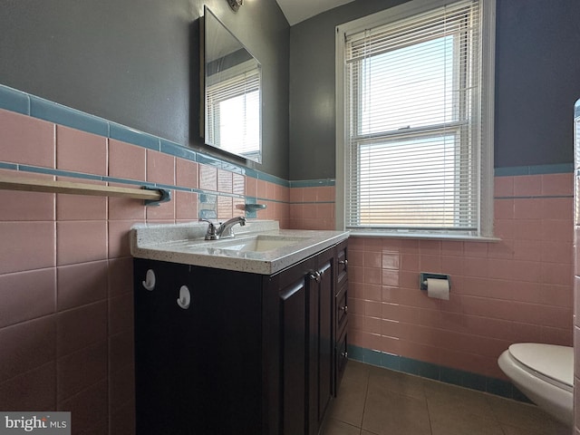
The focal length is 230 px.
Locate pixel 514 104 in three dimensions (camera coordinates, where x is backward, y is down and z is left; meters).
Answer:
(-1.33, -0.64, -1.28)

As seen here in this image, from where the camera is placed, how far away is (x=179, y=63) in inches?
39.9

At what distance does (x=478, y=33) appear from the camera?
4.62 feet

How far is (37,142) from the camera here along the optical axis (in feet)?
2.03

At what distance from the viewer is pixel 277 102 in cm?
181

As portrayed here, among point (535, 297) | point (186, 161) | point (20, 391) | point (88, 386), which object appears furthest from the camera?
point (535, 297)

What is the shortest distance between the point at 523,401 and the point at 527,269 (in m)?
0.74

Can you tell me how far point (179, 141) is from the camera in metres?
1.02

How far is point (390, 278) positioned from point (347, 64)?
160cm

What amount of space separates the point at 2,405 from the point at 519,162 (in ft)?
7.45

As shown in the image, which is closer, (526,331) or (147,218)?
(147,218)

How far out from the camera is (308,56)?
6.20 feet

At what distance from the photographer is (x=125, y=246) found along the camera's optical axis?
2.68ft

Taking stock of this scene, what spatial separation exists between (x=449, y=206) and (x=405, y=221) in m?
0.28

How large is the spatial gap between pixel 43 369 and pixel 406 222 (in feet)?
5.95

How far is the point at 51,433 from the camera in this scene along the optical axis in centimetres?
64

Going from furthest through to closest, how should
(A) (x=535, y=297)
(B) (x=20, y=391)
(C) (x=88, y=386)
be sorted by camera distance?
(A) (x=535, y=297)
(C) (x=88, y=386)
(B) (x=20, y=391)

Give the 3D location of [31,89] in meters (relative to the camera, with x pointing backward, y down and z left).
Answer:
(-0.61, -0.34, 0.68)

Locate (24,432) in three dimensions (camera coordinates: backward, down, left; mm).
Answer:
(-602, 556, 688)

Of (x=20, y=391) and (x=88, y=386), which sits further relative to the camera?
(x=88, y=386)

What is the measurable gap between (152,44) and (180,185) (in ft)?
1.78

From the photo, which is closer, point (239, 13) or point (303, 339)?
point (303, 339)

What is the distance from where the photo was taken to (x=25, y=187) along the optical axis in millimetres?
527
